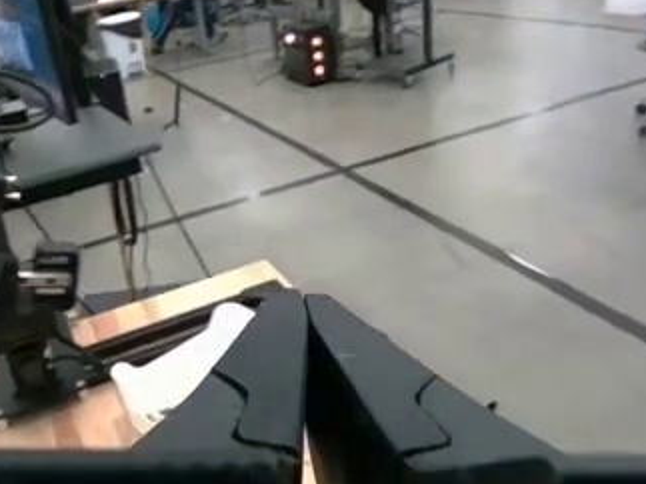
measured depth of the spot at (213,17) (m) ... 6.1
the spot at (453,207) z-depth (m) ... 3.2
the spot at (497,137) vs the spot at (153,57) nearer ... spot at (497,137)
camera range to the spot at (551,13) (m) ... 6.3
